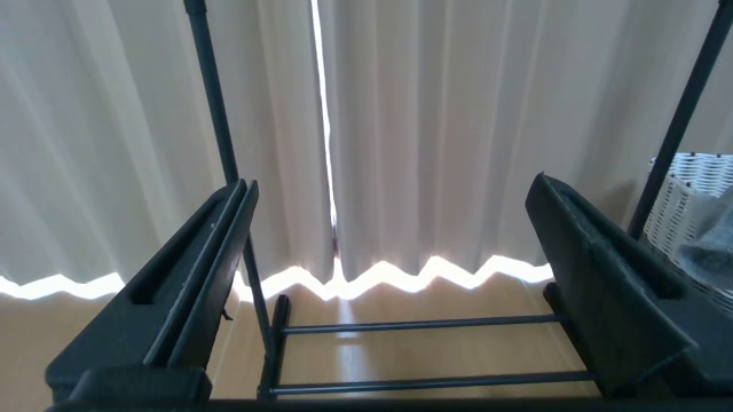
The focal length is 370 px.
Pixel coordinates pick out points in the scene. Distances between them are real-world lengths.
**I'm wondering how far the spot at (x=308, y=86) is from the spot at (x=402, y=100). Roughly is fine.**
21cm

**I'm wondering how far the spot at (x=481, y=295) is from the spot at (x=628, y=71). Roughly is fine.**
64cm

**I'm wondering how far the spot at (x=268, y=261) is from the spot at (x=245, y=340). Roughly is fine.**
23cm

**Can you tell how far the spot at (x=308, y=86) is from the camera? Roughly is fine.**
81cm

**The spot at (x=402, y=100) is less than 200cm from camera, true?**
yep

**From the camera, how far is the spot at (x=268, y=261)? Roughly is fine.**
106cm

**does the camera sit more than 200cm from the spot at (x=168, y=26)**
nope

